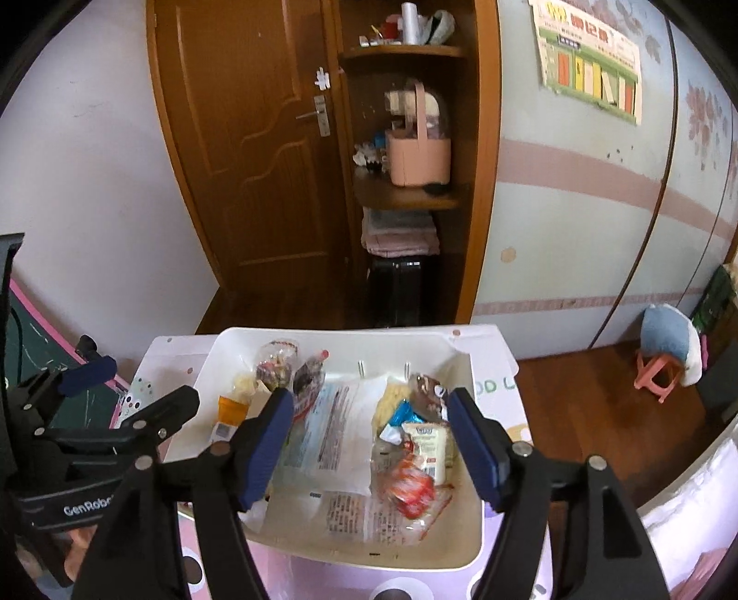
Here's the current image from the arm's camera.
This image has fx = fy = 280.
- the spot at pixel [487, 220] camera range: 65.1 centimeters
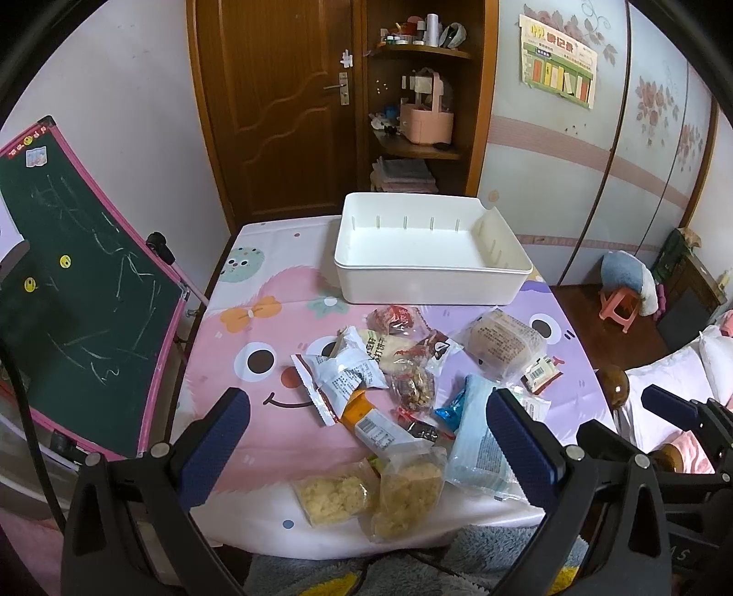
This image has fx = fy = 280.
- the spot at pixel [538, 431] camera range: 7.5 centimeters
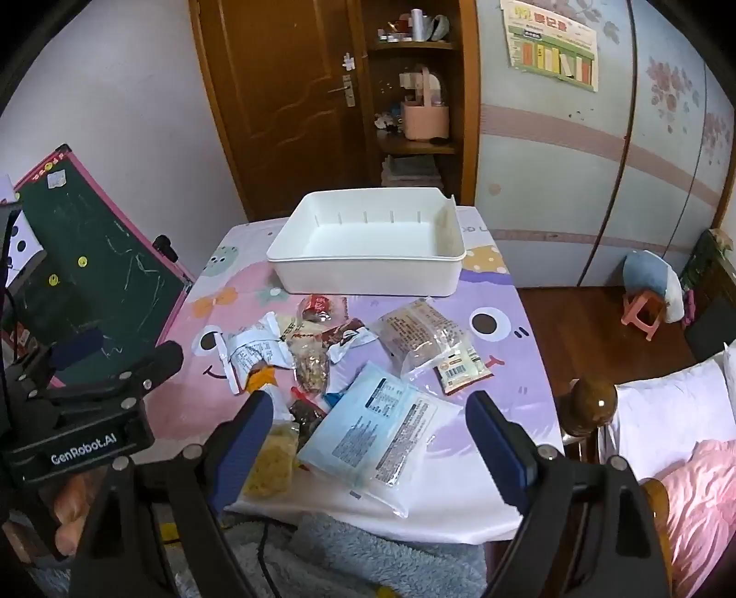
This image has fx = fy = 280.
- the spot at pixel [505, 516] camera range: 22.3 centimeters
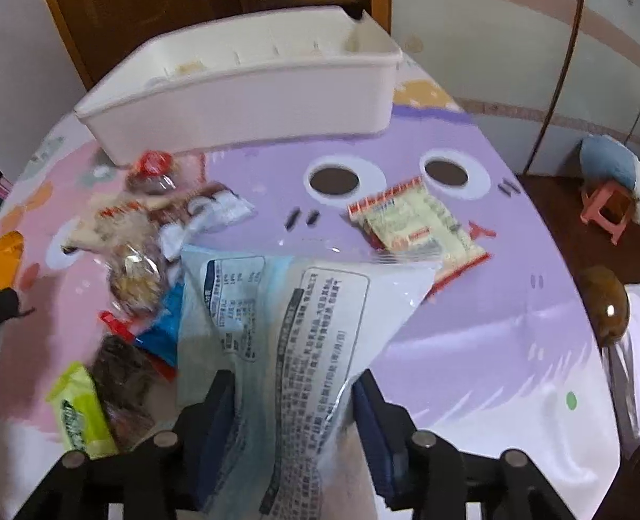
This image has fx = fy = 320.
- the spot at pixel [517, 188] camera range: 25.2 centimeters
